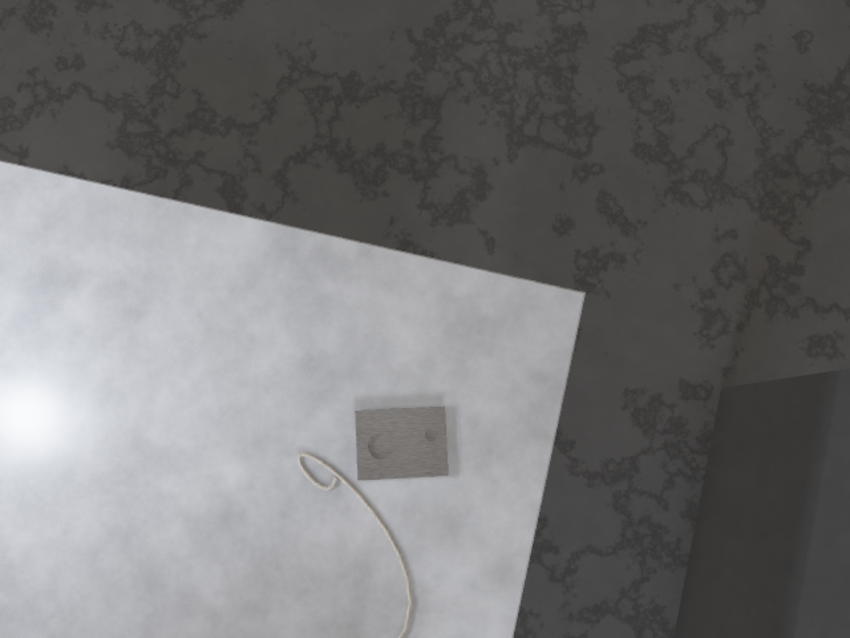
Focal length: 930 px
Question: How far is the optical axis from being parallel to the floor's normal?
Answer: 7°

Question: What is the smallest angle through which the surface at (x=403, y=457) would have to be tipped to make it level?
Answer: 0°

